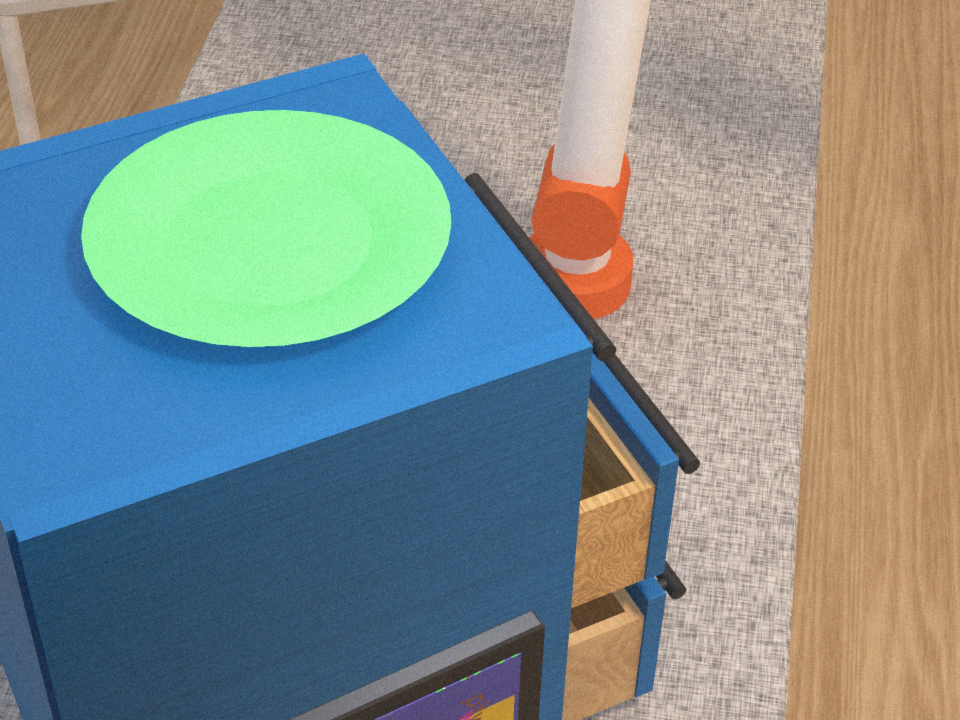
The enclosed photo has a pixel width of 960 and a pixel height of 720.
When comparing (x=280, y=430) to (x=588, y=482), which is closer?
(x=280, y=430)

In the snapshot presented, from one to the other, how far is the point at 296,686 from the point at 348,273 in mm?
208

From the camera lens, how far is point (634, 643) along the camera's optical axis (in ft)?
3.524

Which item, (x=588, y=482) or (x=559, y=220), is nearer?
(x=588, y=482)

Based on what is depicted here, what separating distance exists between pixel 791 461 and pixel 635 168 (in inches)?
13.50

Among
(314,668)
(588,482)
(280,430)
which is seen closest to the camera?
(280,430)

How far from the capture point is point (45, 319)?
33.12 inches

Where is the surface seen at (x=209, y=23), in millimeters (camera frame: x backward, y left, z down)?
(-3092, 461, -573)

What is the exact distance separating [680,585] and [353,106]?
36.2 cm

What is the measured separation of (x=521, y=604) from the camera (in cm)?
94.4

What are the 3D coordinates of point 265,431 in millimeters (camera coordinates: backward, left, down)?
(-792, 94, 31)

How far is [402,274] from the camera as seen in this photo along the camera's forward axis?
0.849 metres

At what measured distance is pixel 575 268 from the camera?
136.4cm

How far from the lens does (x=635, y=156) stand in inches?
60.19

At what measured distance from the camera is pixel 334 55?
1.627 meters

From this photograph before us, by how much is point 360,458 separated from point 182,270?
13.4 cm

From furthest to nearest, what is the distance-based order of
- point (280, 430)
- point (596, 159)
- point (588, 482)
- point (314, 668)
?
point (596, 159) → point (588, 482) → point (314, 668) → point (280, 430)

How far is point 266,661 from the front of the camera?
34.43 inches

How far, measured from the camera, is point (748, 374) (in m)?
1.343

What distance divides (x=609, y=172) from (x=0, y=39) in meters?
1.308

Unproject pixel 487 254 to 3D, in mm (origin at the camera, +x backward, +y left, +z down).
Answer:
(-879, -4, -51)

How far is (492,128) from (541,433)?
0.734 m

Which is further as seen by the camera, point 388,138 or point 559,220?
point 559,220
